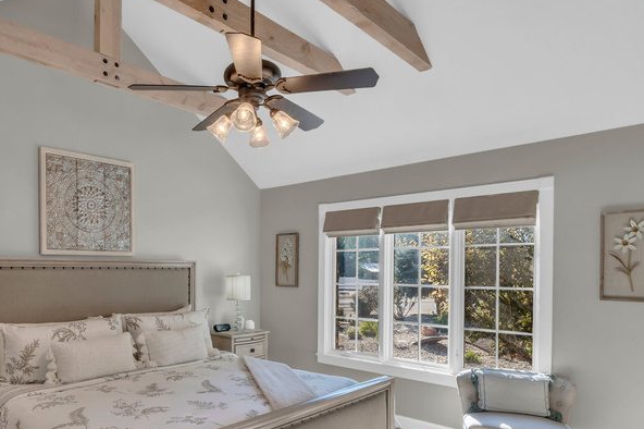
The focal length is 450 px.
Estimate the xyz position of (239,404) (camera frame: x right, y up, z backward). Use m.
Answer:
(-0.45, -1.03, -2.26)

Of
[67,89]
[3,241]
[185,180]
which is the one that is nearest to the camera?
[3,241]

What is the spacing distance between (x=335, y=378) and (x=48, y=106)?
3004mm

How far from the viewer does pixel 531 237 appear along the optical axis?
12.3ft

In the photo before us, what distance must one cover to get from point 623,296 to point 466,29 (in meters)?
2.01

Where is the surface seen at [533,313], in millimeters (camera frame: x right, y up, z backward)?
(1533, -775, -3648)

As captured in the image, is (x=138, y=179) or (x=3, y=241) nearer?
(x=3, y=241)

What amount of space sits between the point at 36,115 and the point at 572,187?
4.00 metres

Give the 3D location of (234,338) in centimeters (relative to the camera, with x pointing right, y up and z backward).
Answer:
(-87, -122, -416)

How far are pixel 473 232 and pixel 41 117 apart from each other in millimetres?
3601

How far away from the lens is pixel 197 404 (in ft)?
7.30

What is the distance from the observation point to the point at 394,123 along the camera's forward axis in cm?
401

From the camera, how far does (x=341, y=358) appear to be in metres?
4.47

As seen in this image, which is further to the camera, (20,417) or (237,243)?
(237,243)

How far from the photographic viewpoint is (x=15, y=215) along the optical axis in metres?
3.04

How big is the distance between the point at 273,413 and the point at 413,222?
2492mm

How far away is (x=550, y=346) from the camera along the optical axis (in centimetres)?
352

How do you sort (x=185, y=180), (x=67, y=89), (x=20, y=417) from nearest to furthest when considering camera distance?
(x=20, y=417), (x=67, y=89), (x=185, y=180)

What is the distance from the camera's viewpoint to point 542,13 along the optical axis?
118 inches

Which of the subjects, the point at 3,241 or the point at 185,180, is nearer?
the point at 3,241

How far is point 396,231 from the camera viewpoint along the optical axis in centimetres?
423

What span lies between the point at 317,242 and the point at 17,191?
2.85m

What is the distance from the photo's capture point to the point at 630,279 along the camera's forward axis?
3.32 meters
